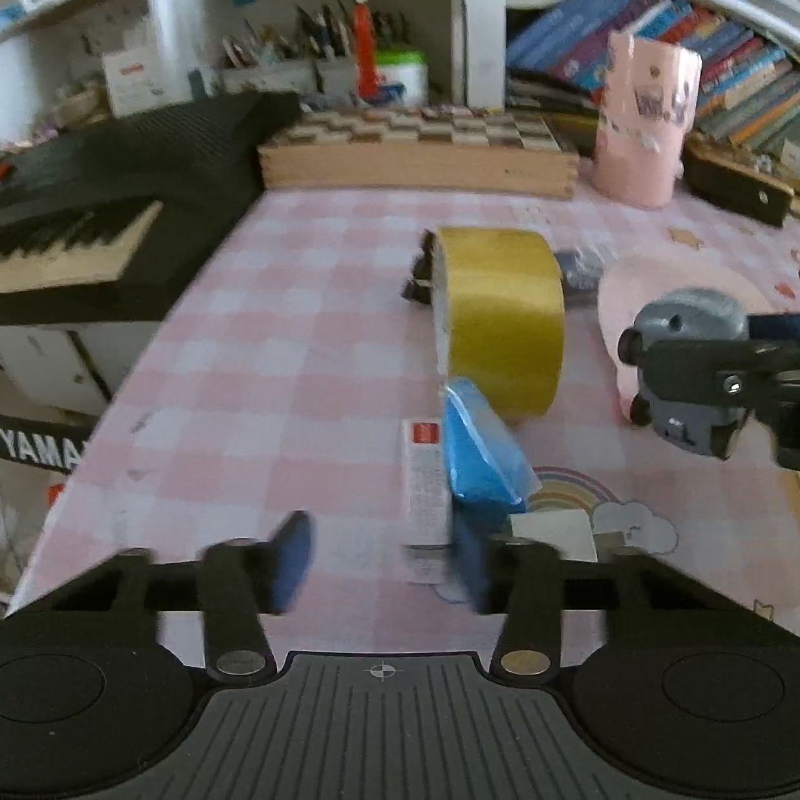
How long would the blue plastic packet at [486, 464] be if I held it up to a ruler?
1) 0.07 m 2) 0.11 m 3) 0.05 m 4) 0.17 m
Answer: 3
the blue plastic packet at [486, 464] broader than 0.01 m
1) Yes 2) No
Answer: 1
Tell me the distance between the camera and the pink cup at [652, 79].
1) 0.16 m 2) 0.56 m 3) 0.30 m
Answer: 3
